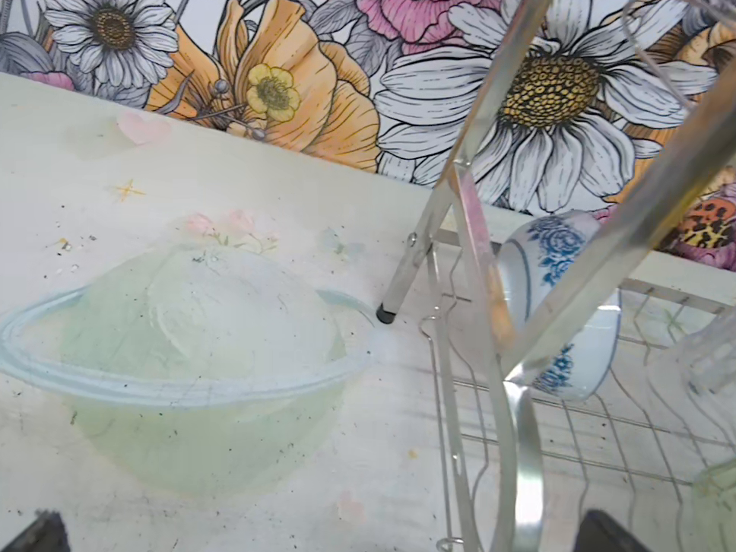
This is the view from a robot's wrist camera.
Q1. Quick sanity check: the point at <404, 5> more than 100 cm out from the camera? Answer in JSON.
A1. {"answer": false}

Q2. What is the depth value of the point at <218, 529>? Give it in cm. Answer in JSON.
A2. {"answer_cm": 28.4}

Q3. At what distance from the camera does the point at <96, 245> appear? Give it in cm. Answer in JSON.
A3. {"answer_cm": 37.9}

